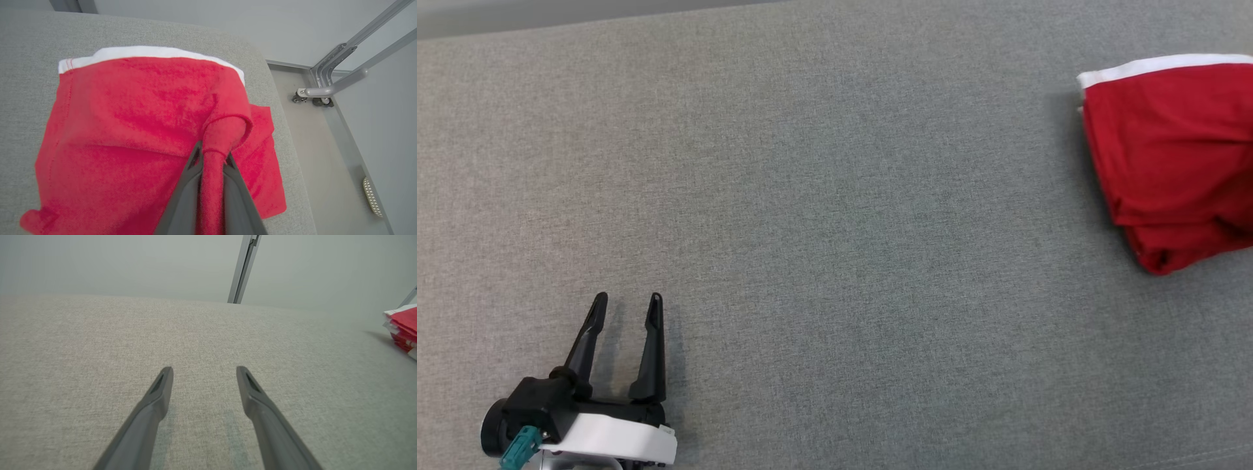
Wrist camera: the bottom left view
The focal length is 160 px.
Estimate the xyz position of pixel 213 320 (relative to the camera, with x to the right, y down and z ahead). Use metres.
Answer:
(0.008, -0.064, 0.262)

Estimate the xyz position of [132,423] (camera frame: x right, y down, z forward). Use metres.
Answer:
(-0.031, 0.026, 0.063)

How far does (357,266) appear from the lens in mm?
678

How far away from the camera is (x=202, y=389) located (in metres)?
0.15

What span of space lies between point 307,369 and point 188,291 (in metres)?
0.54

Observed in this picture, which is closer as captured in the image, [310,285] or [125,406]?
[125,406]

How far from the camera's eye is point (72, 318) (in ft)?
0.69

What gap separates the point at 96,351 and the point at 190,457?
0.14 meters

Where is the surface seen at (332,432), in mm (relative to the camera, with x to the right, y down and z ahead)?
(106, 64, 132)

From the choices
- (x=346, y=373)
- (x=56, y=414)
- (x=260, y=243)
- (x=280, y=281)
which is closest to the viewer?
(x=56, y=414)

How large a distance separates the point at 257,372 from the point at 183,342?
0.10m

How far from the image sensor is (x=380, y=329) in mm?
391

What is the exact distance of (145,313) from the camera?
9.79 inches

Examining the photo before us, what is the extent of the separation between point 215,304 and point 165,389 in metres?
0.28

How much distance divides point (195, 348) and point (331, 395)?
0.512 ft

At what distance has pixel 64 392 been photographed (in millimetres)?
122

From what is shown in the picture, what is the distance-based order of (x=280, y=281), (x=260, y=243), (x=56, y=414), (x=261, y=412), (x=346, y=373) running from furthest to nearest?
1. (x=280, y=281)
2. (x=260, y=243)
3. (x=346, y=373)
4. (x=56, y=414)
5. (x=261, y=412)

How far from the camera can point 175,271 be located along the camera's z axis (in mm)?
558

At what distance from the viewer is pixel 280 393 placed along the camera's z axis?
0.509 ft

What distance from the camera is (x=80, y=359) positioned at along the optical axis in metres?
0.15

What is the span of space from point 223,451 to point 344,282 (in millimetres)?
975

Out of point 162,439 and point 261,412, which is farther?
point 162,439

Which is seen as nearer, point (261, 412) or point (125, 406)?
point (261, 412)
